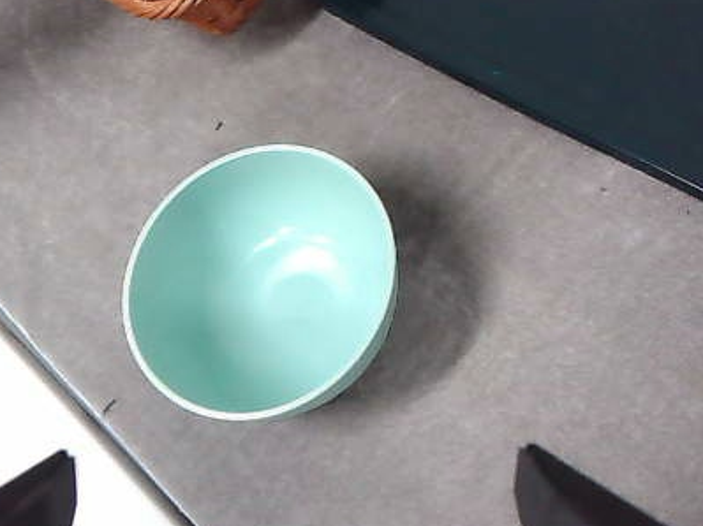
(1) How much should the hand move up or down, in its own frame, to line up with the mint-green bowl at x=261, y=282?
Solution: 65 mm down
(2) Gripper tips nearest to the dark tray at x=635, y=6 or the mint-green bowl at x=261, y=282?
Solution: mint-green bowl
